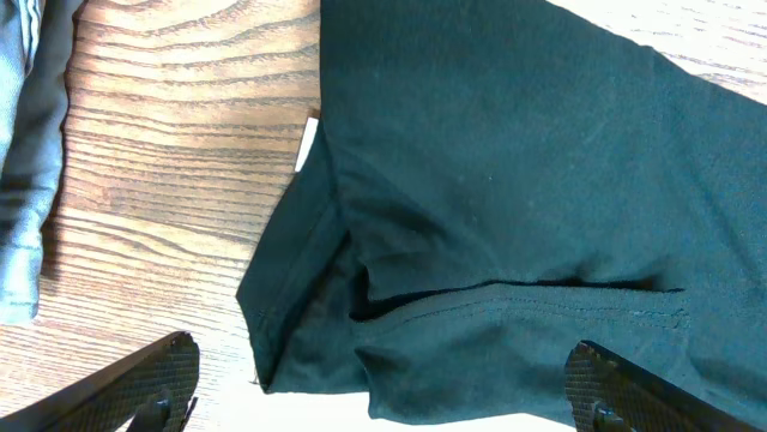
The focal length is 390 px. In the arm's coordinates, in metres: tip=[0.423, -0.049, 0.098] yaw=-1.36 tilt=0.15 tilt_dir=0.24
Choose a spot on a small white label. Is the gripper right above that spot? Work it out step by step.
Small white label: pixel (313, 121)
Going straight down, the gripper lands at: (384, 227)
Error right in the picture ≈ -0.033 m
Error up in the picture ≈ 0.048 m
Picture right, in the arm's axes = (cos(yaw), sin(yaw)) = (cos(-1.36), sin(-1.36)) = (0.209, -0.978)
Picture up, in the arm's axes = (-sin(yaw), cos(yaw)) = (0.978, 0.209)
Move = error right * picture right + error up * picture up = -0.033 * (0.209, -0.978) + 0.048 * (0.978, 0.209) = (0.040, 0.042) m
New position = tip + move = (0.423, -0.049) + (0.040, 0.042) = (0.463, -0.007) m
Length of the move = sqrt(0.040^2 + 0.042^2) = 0.058 m
Lined up (within 0.02 m)? 0.058 >= 0.02, so no
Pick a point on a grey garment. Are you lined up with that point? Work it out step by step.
Grey garment: pixel (36, 37)
Going straight down, the gripper lands at: (384, 227)
Error right in the picture ≈ -0.122 m
Error up in the picture ≈ 0.078 m
Picture right, in the arm's axes = (cos(yaw), sin(yaw)) = (cos(-1.36), sin(-1.36)) = (0.209, -0.978)
Picture up, in the arm's axes = (-sin(yaw), cos(yaw)) = (0.978, 0.209)
Move = error right * picture right + error up * picture up = -0.122 * (0.209, -0.978) + 0.078 * (0.978, 0.209) = (0.051, 0.136) m
New position = tip + move = (0.423, -0.049) + (0.051, 0.136) = (0.474, 0.087) m
Length of the move = sqrt(0.051^2 + 0.136^2) = 0.145 m
Lined up (within 0.02 m)? 0.145 >= 0.02, so no
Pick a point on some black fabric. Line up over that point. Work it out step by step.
Black fabric: pixel (520, 211)
Going straight down, the gripper lands at: (384, 227)
Error right in the picture ≈ 0.063 m
Error up in the picture ≈ 0.010 m
Picture right, in the arm's axes = (cos(yaw), sin(yaw)) = (cos(-1.36), sin(-1.36)) = (0.209, -0.978)
Picture up, in the arm's axes = (-sin(yaw), cos(yaw)) = (0.978, 0.209)
Move = error right * picture right + error up * picture up = 0.063 * (0.209, -0.978) + 0.010 * (0.978, 0.209) = (0.023, -0.060) m
New position = tip + move = (0.423, -0.049) + (0.023, -0.060) = (0.446, -0.109) m
Length of the move = sqrt(0.023^2 + (-0.060)^2) = 0.064 m
Lined up already (within 0.02 m)? 0.064 >= 0.02, so no
